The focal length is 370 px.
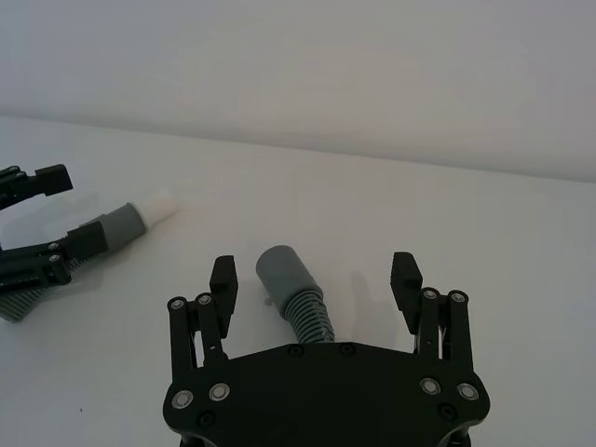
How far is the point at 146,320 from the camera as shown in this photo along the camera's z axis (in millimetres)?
222

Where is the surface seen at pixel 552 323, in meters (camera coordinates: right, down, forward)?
(0.149, 0.059, 0.213)

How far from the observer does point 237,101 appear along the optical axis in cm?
35.7

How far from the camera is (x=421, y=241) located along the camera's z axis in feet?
0.848

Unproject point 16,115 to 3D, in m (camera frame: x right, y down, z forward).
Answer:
(-0.353, -0.135, 0.451)

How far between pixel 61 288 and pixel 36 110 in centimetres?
31.2

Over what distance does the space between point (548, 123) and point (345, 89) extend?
6.49 inches

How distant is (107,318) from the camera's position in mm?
223

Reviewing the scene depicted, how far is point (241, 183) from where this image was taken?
1.022 feet

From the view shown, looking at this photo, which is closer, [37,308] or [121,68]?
[37,308]

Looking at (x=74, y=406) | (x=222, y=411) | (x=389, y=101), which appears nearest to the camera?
(x=222, y=411)

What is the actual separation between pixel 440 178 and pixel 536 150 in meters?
0.084

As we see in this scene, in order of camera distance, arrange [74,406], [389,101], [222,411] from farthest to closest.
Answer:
[389,101], [74,406], [222,411]

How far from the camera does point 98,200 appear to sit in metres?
0.305

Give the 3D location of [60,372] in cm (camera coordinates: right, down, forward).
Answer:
(-13.3, 8.3, 20.1)

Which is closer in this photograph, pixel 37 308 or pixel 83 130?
pixel 37 308

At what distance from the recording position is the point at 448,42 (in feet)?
0.880

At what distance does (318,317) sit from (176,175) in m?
0.205

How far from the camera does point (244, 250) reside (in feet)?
0.850

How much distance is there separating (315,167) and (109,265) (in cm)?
18.2

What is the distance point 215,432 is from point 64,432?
13.8 centimetres

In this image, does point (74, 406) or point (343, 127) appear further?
point (343, 127)

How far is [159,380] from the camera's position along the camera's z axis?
19.7 centimetres
